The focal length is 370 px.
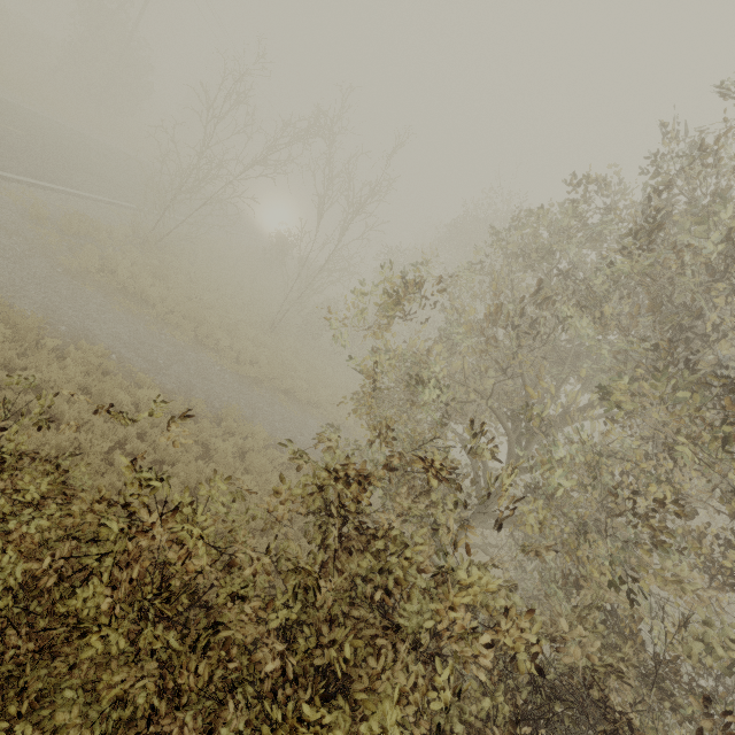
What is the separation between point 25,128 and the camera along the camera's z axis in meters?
16.5

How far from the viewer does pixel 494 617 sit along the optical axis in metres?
4.03

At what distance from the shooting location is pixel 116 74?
86.5 ft

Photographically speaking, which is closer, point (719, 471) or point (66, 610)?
point (66, 610)

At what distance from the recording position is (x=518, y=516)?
212 inches

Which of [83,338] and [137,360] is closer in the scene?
[83,338]

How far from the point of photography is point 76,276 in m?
11.9

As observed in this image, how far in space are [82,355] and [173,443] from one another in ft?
28.2

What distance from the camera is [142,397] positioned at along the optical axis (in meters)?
9.52

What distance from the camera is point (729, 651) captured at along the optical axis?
401 cm

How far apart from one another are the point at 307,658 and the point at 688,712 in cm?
509

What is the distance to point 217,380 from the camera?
1312 cm

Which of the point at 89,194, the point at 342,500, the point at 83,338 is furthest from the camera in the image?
the point at 89,194

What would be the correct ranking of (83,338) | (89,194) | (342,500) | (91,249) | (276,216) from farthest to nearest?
(276,216), (89,194), (91,249), (83,338), (342,500)

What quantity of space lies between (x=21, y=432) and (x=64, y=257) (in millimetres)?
7802

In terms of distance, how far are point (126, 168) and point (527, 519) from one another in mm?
28039

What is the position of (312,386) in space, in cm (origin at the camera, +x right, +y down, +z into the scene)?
(-261, 91, 1759)

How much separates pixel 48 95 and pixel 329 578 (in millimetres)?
32623

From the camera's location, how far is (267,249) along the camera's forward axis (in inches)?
1067

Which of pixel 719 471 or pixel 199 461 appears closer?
pixel 719 471

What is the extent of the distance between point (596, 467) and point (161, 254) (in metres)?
18.0

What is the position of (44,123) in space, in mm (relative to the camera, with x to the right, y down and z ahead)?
(-16274, -12285, 18500)

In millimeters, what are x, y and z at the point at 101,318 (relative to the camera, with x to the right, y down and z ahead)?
(-8139, -1494, 11250)
